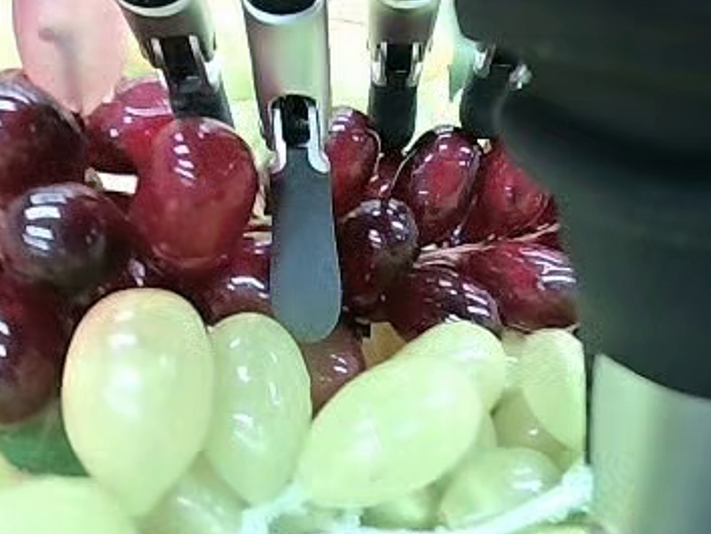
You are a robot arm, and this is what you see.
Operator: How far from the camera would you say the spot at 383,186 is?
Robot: approx. 0.165m
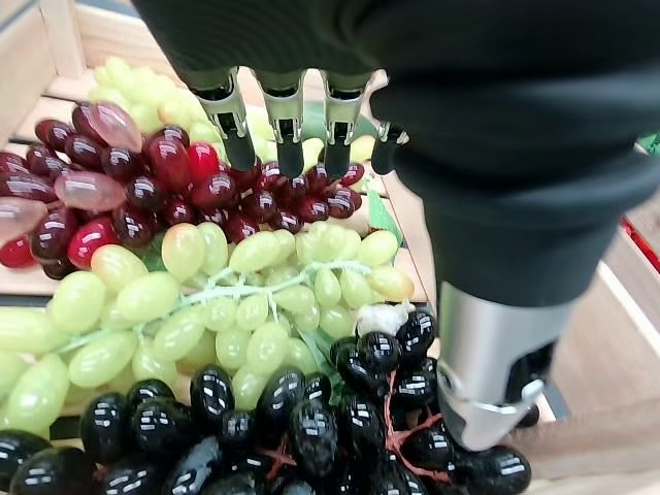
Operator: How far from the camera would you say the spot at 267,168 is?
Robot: approx. 0.228m
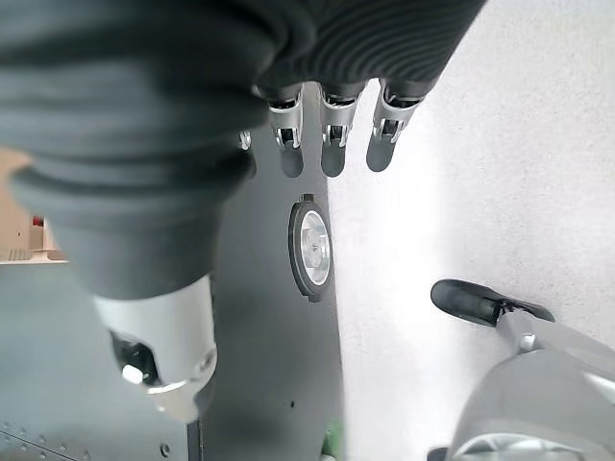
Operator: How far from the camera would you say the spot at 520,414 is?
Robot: approx. 0.195m
